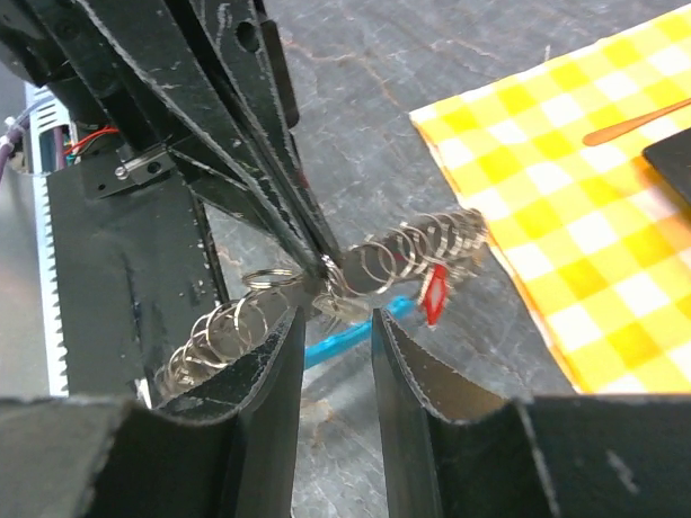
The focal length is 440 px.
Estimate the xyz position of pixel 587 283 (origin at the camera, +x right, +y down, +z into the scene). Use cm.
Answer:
(16.0, 1.6, 28.9)

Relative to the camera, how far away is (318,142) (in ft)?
1.212

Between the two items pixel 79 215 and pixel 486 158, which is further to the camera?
pixel 79 215

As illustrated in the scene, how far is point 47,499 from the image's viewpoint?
3.0 centimetres

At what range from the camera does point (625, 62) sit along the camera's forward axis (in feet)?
1.195

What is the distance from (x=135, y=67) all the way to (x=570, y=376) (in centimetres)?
27.7

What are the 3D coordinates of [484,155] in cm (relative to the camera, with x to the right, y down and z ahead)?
(10.6, -7.9, 33.4)

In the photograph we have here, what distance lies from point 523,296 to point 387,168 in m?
0.142

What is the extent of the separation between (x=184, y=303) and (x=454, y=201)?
0.701 ft

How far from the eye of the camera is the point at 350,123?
37.4 centimetres

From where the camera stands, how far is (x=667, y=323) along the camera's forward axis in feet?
0.898

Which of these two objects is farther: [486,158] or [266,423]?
[486,158]

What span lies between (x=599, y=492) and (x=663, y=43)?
1.524ft

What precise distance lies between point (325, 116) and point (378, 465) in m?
0.276

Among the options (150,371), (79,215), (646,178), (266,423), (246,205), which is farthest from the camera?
(79,215)

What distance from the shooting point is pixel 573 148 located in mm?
337

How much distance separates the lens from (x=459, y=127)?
34.8 centimetres

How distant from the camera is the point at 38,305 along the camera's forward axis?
0.329 meters

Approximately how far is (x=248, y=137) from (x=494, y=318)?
212 millimetres

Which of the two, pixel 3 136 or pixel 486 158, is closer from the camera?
pixel 486 158

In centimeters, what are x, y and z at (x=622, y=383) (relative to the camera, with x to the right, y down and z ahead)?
(16.5, 7.4, 26.1)

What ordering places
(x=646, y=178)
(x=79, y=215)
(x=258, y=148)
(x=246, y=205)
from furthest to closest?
1. (x=79, y=215)
2. (x=646, y=178)
3. (x=246, y=205)
4. (x=258, y=148)

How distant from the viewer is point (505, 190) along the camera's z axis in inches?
12.72
